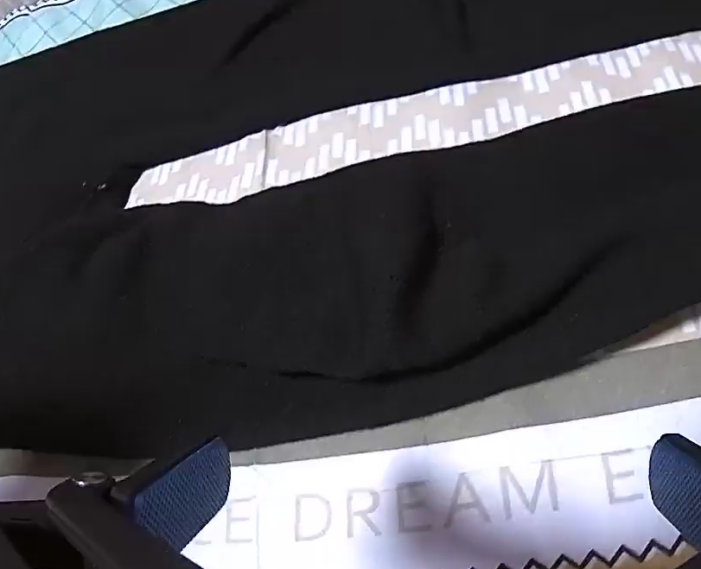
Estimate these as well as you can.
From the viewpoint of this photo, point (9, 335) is 30 centimeters away.
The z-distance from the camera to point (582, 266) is 22 centimeters.
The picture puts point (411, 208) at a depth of 26 centimeters.
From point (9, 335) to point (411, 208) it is 21 centimeters.
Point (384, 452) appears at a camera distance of 21 centimeters.
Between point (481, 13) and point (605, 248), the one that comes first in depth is point (605, 248).
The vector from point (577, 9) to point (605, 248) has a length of 17 centimeters.
